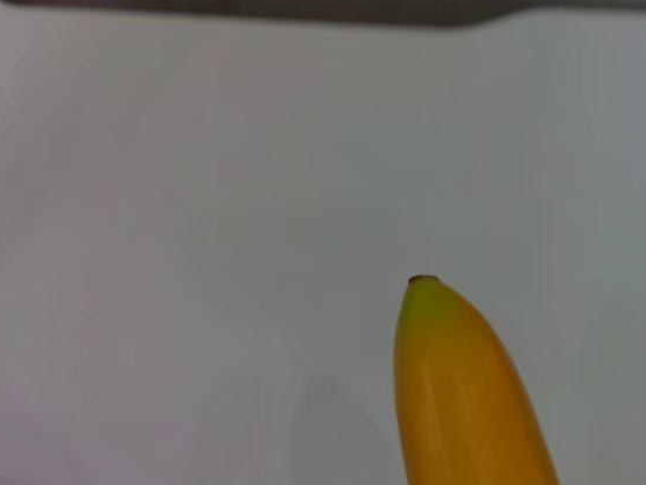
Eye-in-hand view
Q: Depth order question: does the point at (x=636, y=4) come after the point at (x=465, y=274) going away from the camera? Reply YES or NO.
A: YES
Q: For this image, determine the depth of the point at (x=532, y=374). In inches, please.
A: ~10.4 inches
Q: Where along the depth axis is the point at (x=573, y=169), counting from the camera? In inches, please.
A: ~12.9 inches
